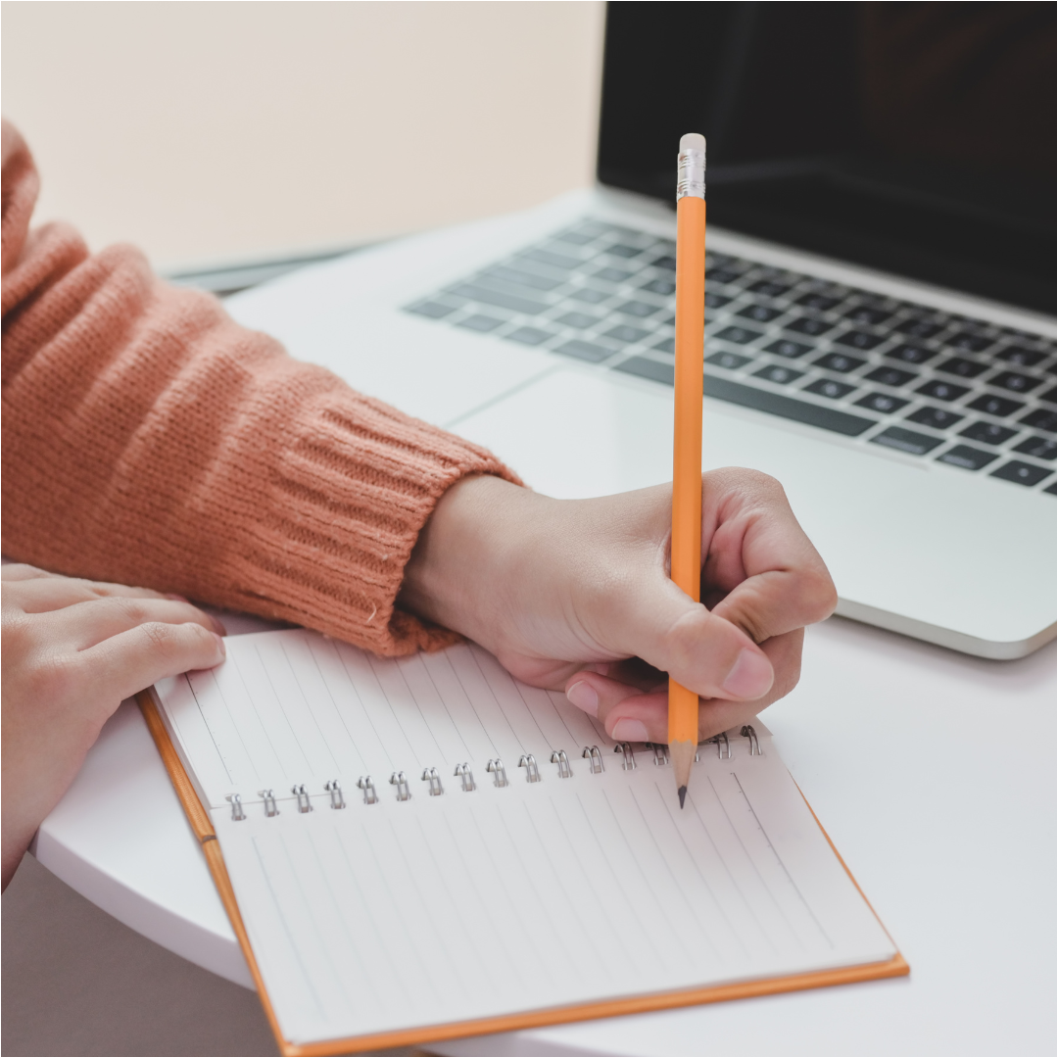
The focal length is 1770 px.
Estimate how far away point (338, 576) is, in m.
0.53
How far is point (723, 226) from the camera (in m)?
0.81
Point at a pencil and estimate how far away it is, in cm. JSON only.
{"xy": [690, 439], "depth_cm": 47.5}
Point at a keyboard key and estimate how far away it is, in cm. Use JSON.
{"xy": [788, 407], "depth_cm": 65.1}
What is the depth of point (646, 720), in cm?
47.1
